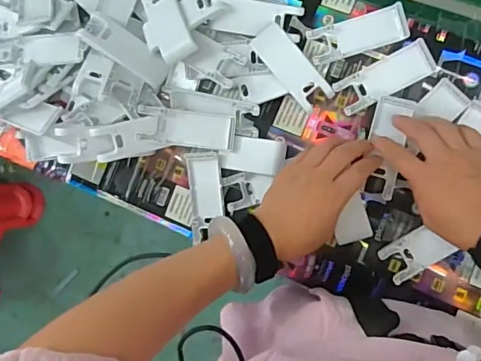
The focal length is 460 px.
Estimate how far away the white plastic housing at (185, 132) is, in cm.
51.6
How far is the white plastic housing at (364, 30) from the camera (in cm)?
51.0
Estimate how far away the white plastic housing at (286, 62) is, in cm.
51.1
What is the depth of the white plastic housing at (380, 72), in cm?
50.5
